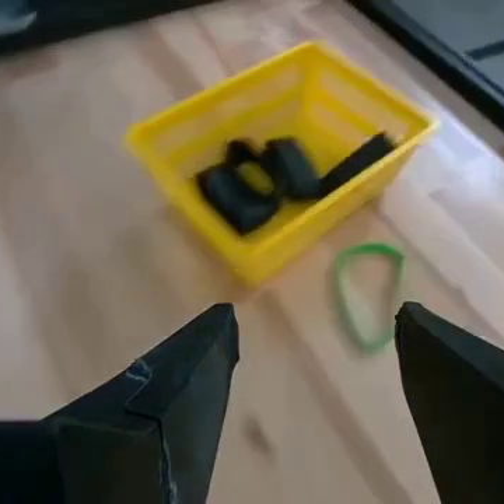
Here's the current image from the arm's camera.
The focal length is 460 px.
Determine how far the end effector tips are from the yellow basket at column 308, row 98. In inches, please. Just the number.

10

